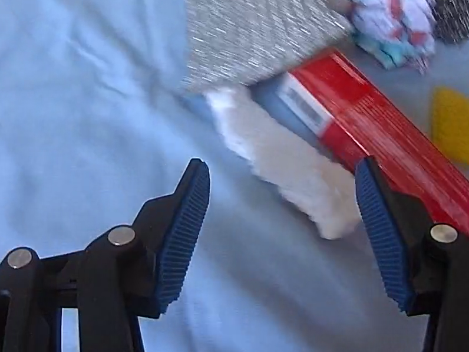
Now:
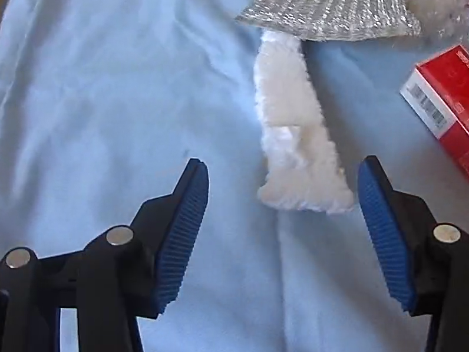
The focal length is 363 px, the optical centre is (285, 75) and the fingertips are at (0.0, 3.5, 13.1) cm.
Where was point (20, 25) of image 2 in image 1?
out of view
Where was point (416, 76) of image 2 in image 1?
[290, 80]
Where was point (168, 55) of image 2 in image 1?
[64, 72]
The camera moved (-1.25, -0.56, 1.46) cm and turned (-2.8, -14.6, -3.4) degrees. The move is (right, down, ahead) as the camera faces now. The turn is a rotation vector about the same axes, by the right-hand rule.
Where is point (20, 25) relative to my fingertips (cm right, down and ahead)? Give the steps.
In image 1: out of view, so can't triangulate
Depth ≈ 17.6 cm
Right of the camera ≈ -16.1 cm
Down from the camera ≈ -3.0 cm
From the fingertips = (right, down, depth) − fingertips = (-16.1, -3.0, 17.6) − (0.0, 3.5, 13.1) = (-16.1, -6.5, 4.5) cm
Between the fingers? no
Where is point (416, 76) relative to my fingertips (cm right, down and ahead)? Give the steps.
In image 1: (290, 80)
Lens distortion: too large to triangulate
Depth ≈ 17.0 cm
Right of the camera ≈ 6.4 cm
Down from the camera ≈ 0.1 cm
From the fingertips = (right, down, depth) − fingertips = (6.4, 0.1, 17.0) − (0.0, 3.5, 13.1) = (6.4, -3.4, 3.9) cm
Between the fingers? no
